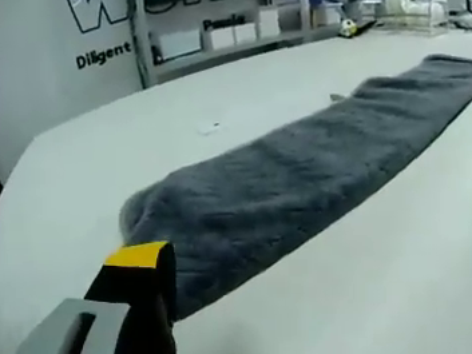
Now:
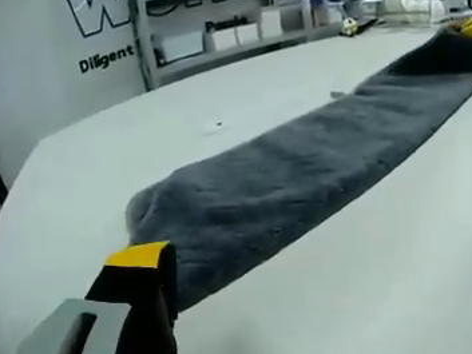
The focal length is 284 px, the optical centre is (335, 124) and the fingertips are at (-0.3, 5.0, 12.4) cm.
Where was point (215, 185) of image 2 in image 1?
[213, 189]
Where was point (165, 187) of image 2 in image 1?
[160, 191]
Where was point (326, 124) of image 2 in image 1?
[326, 129]
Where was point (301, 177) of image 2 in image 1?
[301, 183]
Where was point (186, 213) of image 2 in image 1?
[181, 219]
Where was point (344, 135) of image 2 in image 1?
[344, 140]
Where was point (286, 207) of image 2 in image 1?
[286, 215]
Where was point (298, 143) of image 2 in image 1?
[297, 147]
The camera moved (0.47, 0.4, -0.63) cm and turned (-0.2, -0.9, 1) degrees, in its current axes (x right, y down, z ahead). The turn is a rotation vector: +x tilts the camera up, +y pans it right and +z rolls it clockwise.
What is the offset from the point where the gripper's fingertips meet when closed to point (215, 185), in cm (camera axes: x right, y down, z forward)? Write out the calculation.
Match in image 1: (213, 189)
Lens distortion: too large to triangulate
Depth by eye ≈ 25.7 cm
Right of the camera ≈ -11.8 cm
Down from the camera ≈ 6.0 cm
Offset = (right, down, depth) − fingertips = (-11.8, 6.0, 25.7) − (-0.3, 5.0, 12.4) = (-11.5, 1.0, 13.3) cm
Would closing now pinch that exact spot? no
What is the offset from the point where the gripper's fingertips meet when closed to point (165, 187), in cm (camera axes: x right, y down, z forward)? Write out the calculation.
Match in image 1: (160, 191)
Lens distortion: too large to triangulate
Depth by eye ≈ 23.4 cm
Right of the camera ≈ -16.4 cm
Down from the camera ≈ 6.1 cm
Offset = (right, down, depth) − fingertips = (-16.4, 6.1, 23.4) − (-0.3, 5.0, 12.4) = (-16.1, 1.1, 11.0) cm
Would closing now pinch that exact spot? no
